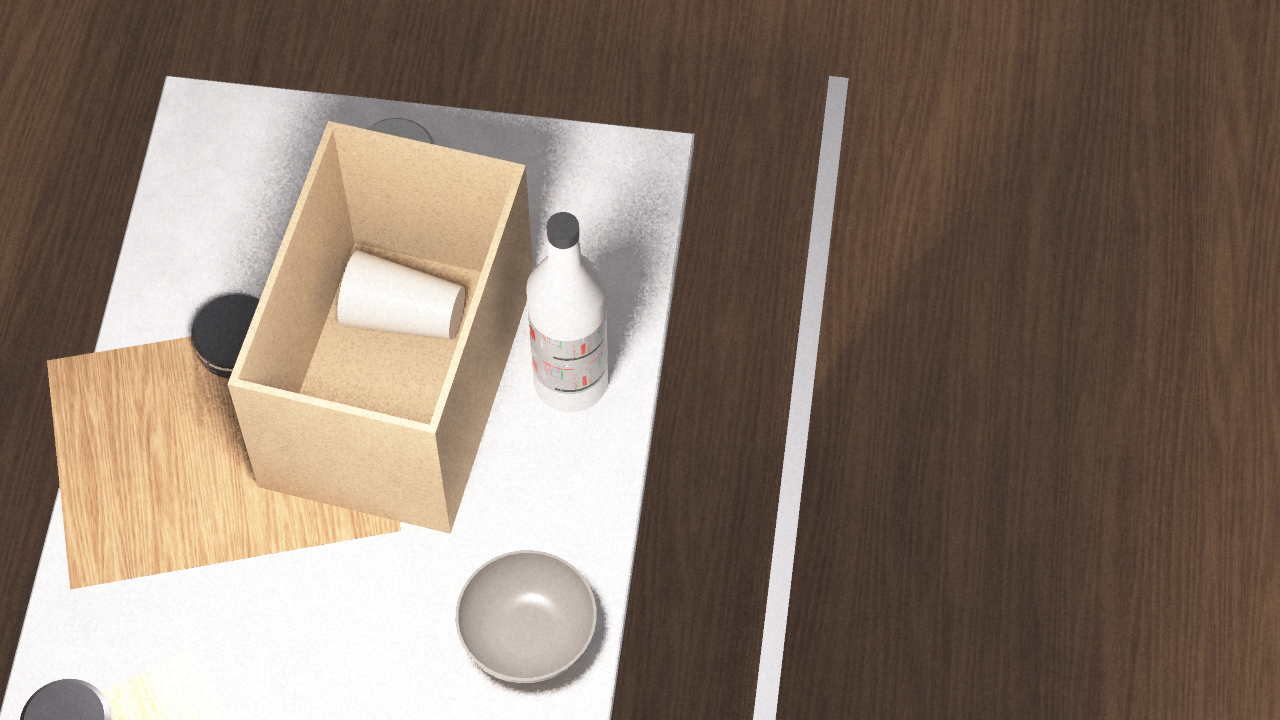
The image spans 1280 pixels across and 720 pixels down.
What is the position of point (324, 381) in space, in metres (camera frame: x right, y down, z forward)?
(-0.320, 0.022, 2.698)

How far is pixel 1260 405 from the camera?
348.3 centimetres

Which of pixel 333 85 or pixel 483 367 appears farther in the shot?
pixel 333 85

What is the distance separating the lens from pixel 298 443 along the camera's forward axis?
2526 millimetres

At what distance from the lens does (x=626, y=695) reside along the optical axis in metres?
3.292

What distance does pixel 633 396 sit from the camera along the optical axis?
8.836 feet

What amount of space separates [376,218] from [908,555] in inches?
38.78

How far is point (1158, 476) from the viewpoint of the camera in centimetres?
343.4

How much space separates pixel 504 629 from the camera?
256.8cm

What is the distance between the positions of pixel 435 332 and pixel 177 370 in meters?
0.270

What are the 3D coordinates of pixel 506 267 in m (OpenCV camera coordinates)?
(-0.130, -0.090, 2.588)

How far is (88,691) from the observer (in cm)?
192.2

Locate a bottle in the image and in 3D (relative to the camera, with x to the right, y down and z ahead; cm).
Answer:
[567, 322], at (-6.9, -3.6, 252.1)

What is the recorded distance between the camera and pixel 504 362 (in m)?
2.698

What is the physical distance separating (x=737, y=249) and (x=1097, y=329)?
19.41 inches

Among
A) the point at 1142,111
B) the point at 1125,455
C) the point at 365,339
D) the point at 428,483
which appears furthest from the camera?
the point at 1142,111

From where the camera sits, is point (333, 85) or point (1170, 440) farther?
point (333, 85)

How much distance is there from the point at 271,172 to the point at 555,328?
0.456 m
